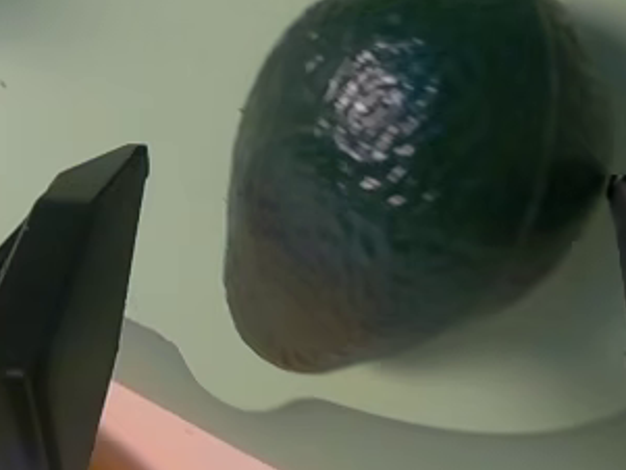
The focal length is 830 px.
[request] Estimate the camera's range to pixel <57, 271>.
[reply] ~9.4 cm
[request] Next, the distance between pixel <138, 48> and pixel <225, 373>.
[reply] ~8.3 cm
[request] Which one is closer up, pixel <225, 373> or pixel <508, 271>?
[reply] pixel <508, 271>
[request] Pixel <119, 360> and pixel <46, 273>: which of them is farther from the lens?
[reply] pixel <119, 360>
